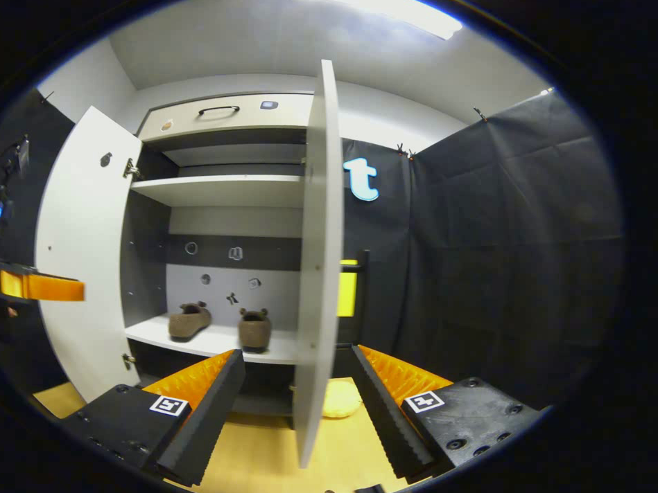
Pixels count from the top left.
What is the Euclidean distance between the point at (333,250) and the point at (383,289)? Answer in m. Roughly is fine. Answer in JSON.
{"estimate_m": 0.91}
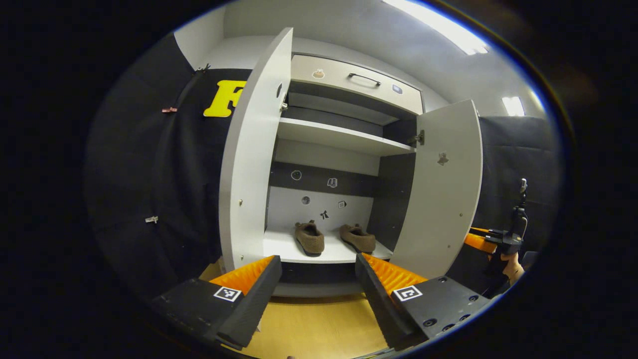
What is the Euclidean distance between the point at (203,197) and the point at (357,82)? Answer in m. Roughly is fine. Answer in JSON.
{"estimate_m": 0.97}
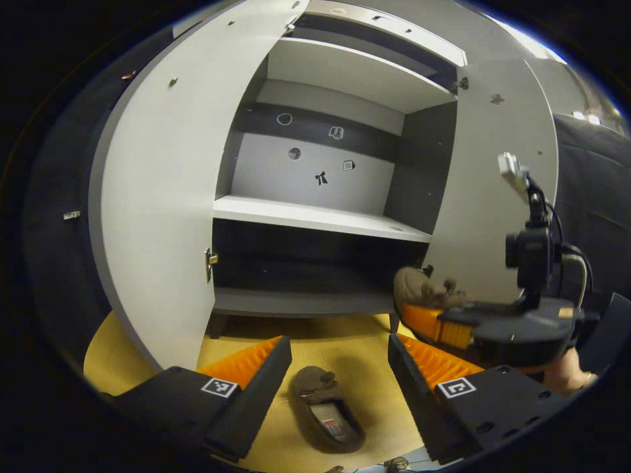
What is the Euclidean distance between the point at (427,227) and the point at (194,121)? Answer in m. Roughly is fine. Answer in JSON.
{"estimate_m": 0.53}
